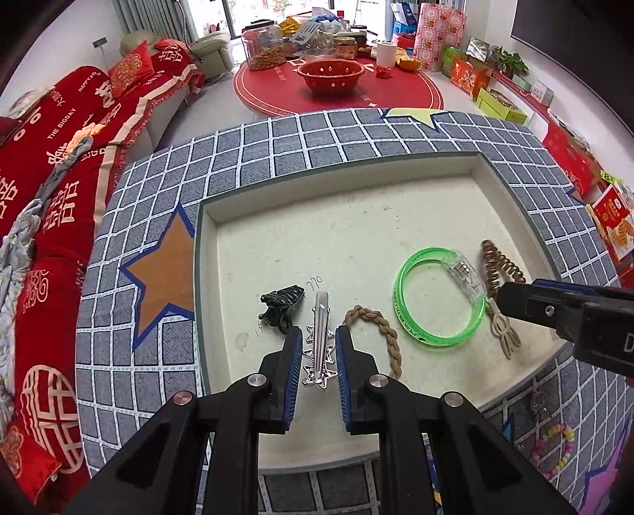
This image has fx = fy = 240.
range delta point (352, 129) minus point (375, 251): 0.080m
the cream tray at (357, 237)-point (132, 152) closer to camera: the cream tray at (357, 237)
proximity winner point (483, 402) vs point (176, 289): point (483, 402)
depth at point (489, 237): 0.192m
est. distance the cream tray at (357, 237) to point (120, 350): 0.250m
point (120, 350) distance from viewpoint: 0.171m
point (352, 129) ↔ point (375, 251) distance: 0.182m
